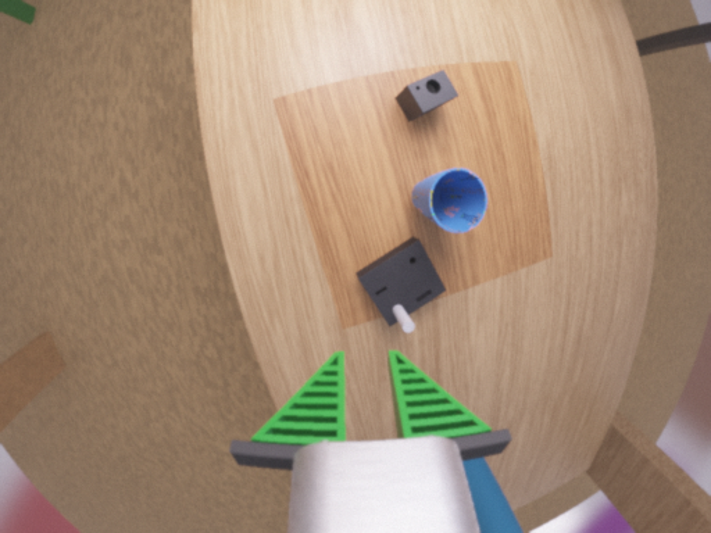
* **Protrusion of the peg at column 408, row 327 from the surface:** 6.0 cm
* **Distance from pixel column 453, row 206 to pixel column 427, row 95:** 15.9 cm
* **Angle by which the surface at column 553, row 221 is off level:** 1°
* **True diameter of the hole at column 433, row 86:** 2.1 cm
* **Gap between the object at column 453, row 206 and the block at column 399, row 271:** 3.6 cm
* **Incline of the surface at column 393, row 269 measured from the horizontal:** 0°
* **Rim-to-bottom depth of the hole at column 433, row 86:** 2.1 cm
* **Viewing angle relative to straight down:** 17°
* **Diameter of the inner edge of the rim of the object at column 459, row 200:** 7.2 cm
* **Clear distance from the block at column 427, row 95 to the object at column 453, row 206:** 8.2 cm
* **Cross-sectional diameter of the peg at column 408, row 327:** 1.6 cm
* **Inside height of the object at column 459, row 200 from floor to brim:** 11.0 cm
